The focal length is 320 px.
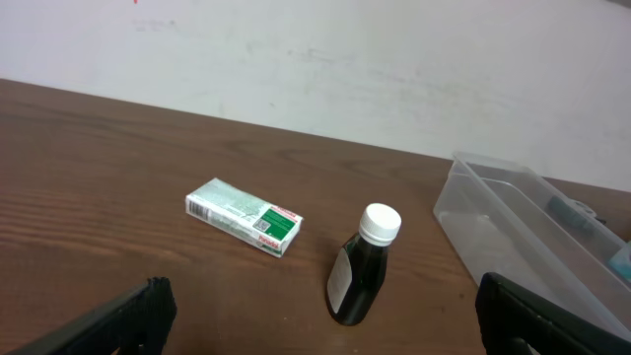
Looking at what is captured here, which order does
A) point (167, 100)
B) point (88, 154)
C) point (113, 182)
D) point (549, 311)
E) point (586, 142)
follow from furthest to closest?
point (586, 142), point (167, 100), point (88, 154), point (113, 182), point (549, 311)

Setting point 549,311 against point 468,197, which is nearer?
point 549,311

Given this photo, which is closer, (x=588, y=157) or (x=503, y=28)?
(x=503, y=28)

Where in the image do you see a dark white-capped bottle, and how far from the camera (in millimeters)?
(363, 266), 258 millimeters

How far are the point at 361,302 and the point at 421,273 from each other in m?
0.131

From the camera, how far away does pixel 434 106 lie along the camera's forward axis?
620 millimetres

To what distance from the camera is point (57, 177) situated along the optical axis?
0.362 meters

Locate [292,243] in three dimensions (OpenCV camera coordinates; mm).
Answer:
(-29, 74, 364)

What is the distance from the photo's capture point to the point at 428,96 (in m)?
0.608

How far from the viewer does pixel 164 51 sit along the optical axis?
52.0 cm

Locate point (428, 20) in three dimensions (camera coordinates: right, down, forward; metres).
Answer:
(0.185, -0.264, 0.532)

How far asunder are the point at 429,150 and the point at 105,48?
619mm

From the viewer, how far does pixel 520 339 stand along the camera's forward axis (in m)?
0.077

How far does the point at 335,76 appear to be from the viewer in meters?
0.569

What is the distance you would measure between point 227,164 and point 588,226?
462 mm

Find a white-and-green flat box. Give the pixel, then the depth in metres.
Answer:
(244, 216), 0.338 metres

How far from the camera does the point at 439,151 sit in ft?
2.232

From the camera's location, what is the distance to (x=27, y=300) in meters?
0.241

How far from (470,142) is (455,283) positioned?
0.397 meters
